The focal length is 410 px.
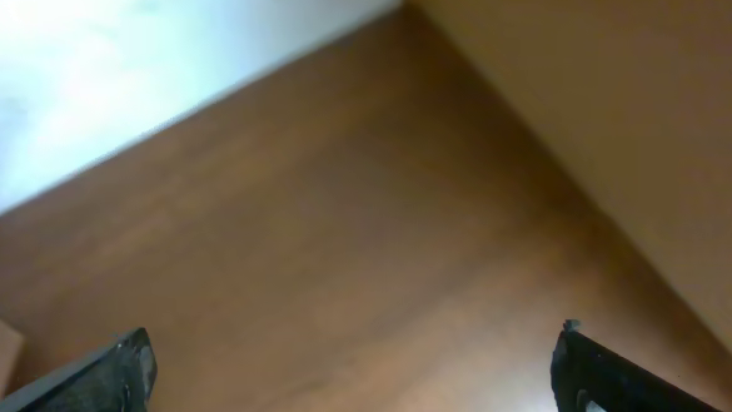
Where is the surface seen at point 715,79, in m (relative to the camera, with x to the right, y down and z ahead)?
(0.304, -0.110, 0.358)

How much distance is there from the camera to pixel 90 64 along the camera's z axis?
1.443ft

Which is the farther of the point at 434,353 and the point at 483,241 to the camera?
the point at 483,241

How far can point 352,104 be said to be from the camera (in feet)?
1.976

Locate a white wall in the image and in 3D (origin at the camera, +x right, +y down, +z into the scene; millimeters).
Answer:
(106, 78), at (-307, -151, 467)

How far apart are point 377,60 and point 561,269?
0.399m

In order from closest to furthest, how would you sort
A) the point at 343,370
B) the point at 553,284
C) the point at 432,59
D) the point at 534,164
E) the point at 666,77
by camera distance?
the point at 666,77 < the point at 343,370 < the point at 553,284 < the point at 534,164 < the point at 432,59

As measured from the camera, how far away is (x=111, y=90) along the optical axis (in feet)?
1.594

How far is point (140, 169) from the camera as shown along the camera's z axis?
1.837ft

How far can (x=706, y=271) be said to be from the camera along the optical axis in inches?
18.48

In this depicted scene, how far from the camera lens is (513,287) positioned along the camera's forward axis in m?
0.519

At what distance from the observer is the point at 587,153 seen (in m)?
0.526

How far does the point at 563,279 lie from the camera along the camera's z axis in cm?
52.4

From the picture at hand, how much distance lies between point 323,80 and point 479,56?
23.8 cm

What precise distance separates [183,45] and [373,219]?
0.326 m

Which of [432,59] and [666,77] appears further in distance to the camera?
[432,59]

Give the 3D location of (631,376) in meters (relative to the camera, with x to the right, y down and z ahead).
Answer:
(0.046, 0.030, 0.072)

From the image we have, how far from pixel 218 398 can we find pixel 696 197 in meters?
0.568
